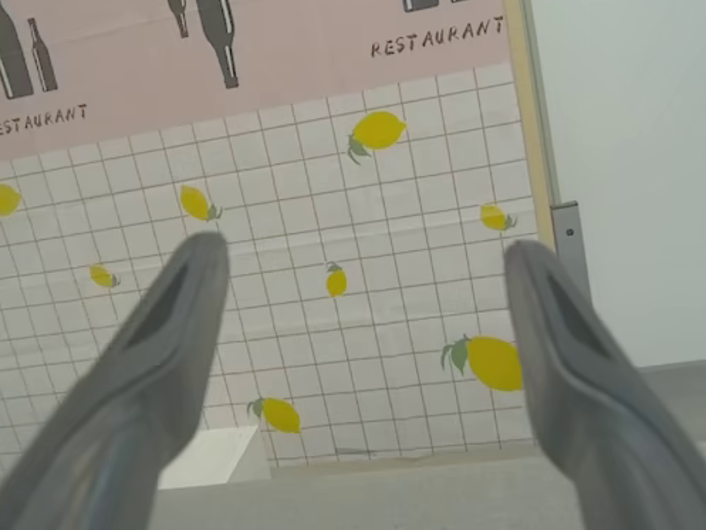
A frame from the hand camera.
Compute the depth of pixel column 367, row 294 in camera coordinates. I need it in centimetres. 99.7 centimetres
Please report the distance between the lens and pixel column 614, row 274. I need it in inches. 42.8 inches
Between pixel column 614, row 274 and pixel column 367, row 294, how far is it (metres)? 0.392 metres
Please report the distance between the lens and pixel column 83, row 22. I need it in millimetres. 942 millimetres
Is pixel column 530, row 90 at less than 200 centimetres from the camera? yes
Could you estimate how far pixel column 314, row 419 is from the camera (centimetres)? 107.6 centimetres
